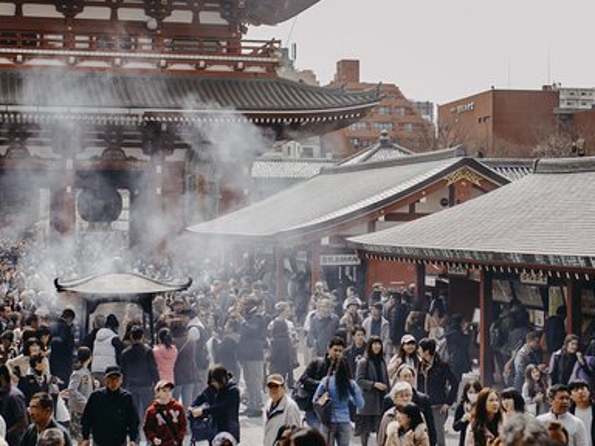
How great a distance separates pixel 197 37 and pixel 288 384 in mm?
14603

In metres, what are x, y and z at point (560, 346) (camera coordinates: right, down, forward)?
(3.84, 1.80, 13.29)

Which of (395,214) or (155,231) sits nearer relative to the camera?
(395,214)

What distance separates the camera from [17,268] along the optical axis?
2608 centimetres

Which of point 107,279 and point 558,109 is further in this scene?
point 558,109

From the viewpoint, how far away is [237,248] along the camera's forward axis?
29.0 meters

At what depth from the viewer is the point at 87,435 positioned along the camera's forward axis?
823cm

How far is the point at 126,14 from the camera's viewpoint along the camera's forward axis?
25958 mm

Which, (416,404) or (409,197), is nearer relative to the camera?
(416,404)

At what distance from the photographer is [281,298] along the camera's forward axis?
21.7 m

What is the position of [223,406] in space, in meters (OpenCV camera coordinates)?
(-0.66, 1.66, 8.41)

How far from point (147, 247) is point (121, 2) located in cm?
692

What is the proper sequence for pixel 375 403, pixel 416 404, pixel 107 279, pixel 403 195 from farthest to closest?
pixel 403 195 → pixel 107 279 → pixel 375 403 → pixel 416 404

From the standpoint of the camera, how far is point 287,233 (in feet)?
64.6

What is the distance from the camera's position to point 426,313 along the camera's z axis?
55.2ft

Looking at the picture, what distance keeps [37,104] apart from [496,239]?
14.4m

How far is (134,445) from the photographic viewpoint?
9271 millimetres

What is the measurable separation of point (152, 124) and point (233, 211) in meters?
3.69

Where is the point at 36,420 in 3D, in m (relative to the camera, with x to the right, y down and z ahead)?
(-1.98, 1.50, 7.15)

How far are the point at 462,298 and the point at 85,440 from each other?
988 centimetres

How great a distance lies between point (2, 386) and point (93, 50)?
1849cm

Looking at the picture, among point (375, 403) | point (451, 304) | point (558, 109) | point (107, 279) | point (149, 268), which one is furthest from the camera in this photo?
point (558, 109)

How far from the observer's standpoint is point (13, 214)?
2558 cm
